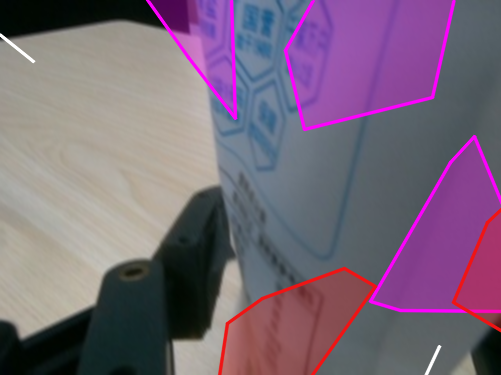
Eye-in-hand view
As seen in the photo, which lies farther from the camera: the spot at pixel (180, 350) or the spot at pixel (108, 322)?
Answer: The spot at pixel (180, 350).
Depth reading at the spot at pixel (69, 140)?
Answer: Approx. 12.2 inches.
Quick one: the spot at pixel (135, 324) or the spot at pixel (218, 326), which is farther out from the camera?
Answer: The spot at pixel (218, 326).
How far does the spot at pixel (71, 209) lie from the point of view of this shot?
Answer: Approx. 9.1 inches.
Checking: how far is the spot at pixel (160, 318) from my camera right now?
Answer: Approx. 2.5 inches.
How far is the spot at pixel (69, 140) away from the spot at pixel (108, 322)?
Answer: Approx. 11.3 inches.
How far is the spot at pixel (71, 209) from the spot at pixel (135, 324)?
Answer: Approx. 7.7 inches.
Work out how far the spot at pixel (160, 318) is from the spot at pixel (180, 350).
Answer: Approx. 4.0 inches.
